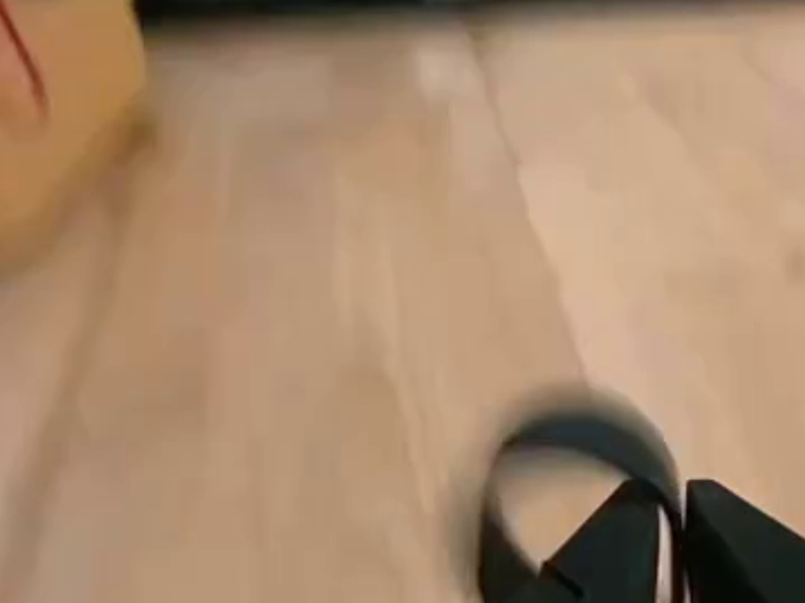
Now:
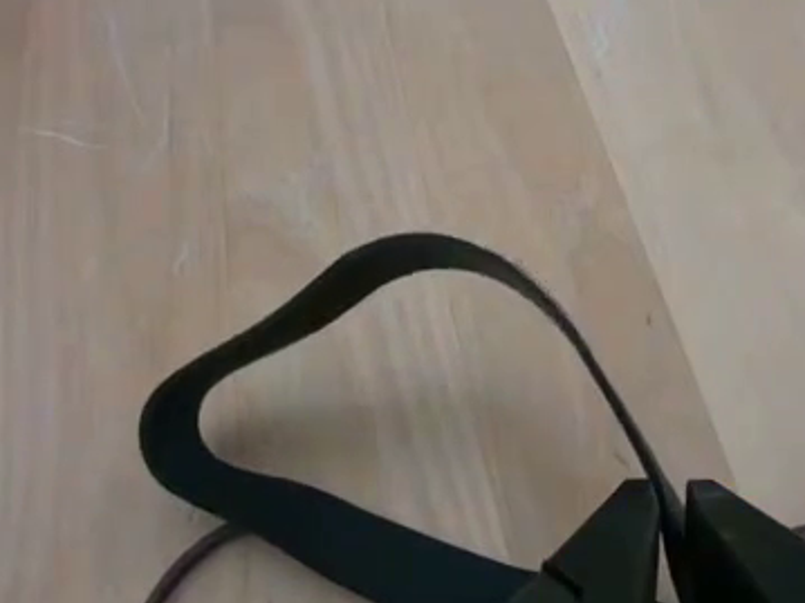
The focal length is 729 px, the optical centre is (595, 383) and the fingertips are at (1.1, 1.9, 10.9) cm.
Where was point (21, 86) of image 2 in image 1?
[202, 438]
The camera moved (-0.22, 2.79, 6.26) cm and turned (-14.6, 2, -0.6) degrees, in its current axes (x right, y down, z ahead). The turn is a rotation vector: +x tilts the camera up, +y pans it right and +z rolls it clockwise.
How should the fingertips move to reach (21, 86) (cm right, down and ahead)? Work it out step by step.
In image 1: (202, 438)
Lens distortion: small
With the camera's turn undone = (202, 438) rotated by (14.6, -2, 0.6) degrees = (163, 245)
Parallax in y = 245 - 86 = 159 px
Pixels from centre = 245 - 383 = -138 px
Depth = (focal length * move down - pixels from centre * move ahead) / parallax = (729 * 2.79 - (-138) * 6.26) / 159 = (2033.91 - (-863.88)) / 159 = 2897.79 / 159 = 18.2 cm
Right of the camera ~ -14.5 cm
Down from the camera ~ -7.5 cm
Offset = (right, down, depth) - fingertips = (-14.5, -7.5, 18.2) - (1.1, 1.9, 10.9) = (-15.6, -9.4, 7.3) cm
Would closing now pinch that exact spot? no
